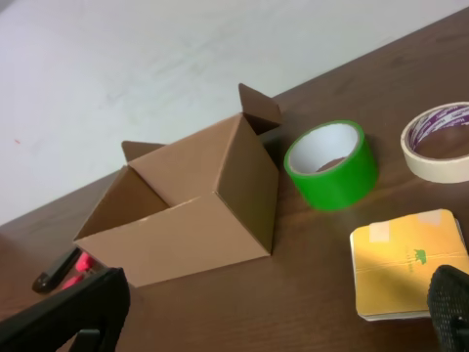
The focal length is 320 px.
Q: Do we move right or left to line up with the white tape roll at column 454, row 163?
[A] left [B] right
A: [B]
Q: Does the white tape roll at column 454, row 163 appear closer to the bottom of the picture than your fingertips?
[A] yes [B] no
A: [B]
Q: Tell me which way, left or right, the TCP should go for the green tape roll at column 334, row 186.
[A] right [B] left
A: [A]
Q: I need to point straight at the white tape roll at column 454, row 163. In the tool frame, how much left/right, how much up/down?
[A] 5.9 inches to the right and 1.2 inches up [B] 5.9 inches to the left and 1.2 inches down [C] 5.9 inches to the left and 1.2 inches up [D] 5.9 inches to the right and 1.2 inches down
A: [D]
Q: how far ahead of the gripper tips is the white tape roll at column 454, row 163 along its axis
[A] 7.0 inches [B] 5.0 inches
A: [A]
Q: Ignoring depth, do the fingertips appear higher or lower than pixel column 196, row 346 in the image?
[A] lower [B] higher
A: [B]
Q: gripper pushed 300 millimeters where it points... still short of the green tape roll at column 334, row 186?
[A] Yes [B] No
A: [B]
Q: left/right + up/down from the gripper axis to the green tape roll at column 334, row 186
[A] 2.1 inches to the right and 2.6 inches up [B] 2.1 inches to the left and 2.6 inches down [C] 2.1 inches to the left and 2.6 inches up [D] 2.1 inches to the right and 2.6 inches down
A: [D]
